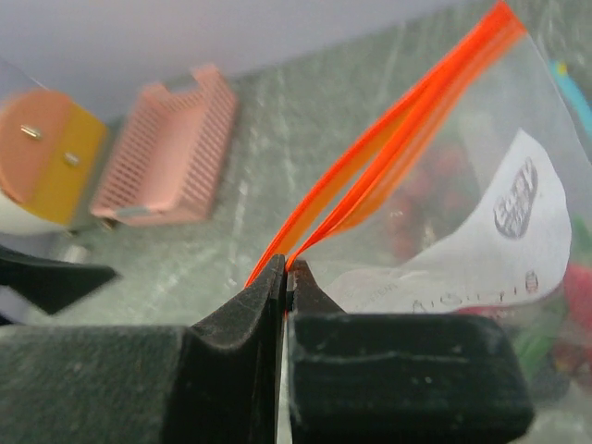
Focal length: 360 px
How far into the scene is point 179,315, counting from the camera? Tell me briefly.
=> 56.1 cm, roughly.
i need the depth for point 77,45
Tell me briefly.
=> It's roughly 73.1 cm from the lens.
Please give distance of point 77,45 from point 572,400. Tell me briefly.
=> approx 96.1 cm
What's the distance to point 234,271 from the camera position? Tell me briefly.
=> 55.2 cm.
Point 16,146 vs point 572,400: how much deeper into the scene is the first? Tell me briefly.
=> 23.7 cm more distance.
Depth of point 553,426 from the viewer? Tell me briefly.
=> Around 32.1 cm.
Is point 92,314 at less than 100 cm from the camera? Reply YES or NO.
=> YES.
